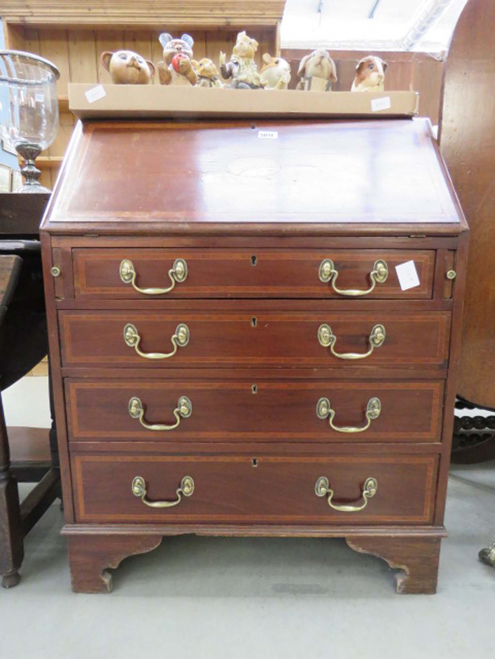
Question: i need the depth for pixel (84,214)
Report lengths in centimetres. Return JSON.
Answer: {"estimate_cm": 90.7}

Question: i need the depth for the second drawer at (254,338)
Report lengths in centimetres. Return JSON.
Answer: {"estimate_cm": 92.7}

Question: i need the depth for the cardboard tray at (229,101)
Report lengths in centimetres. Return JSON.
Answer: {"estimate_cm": 101.1}

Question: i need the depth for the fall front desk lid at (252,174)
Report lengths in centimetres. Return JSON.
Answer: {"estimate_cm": 98.6}

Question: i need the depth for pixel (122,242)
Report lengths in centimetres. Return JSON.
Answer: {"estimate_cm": 89.8}

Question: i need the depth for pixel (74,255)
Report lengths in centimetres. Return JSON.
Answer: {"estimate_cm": 90.1}

